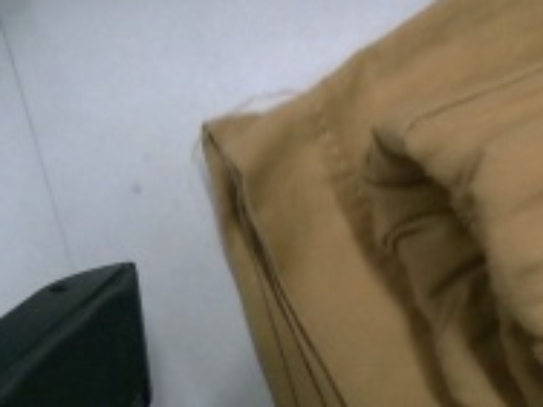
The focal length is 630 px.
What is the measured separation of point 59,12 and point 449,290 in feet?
0.362

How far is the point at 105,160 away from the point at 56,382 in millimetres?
67

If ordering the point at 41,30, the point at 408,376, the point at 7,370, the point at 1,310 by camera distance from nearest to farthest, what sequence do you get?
1. the point at 7,370
2. the point at 408,376
3. the point at 1,310
4. the point at 41,30

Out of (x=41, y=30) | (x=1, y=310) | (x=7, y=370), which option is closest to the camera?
(x=7, y=370)

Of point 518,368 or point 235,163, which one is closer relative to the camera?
point 518,368

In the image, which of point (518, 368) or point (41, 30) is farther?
point (41, 30)

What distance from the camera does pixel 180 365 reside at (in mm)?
115

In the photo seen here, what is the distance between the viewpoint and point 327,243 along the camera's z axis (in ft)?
0.351

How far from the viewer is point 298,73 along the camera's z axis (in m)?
0.135

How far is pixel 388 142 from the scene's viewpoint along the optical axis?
77 millimetres

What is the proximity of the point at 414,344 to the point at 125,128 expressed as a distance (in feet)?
0.248

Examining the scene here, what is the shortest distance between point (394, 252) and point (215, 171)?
1.79 inches

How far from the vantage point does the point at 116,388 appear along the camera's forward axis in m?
0.089

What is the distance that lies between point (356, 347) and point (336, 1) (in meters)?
0.079

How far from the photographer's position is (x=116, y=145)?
13.6 centimetres

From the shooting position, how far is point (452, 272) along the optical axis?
90 mm

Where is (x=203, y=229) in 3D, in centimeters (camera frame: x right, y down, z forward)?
(-1.2, 0.5, 12.5)

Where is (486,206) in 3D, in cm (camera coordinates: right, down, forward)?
(2.4, 0.0, 6.6)

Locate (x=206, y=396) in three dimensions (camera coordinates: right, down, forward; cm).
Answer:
(-1.1, 3.4, 11.2)

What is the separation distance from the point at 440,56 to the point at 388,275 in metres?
0.037

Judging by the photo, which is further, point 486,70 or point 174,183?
point 174,183

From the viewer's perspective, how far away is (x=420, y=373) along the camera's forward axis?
9.5 cm

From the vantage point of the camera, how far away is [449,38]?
103 millimetres
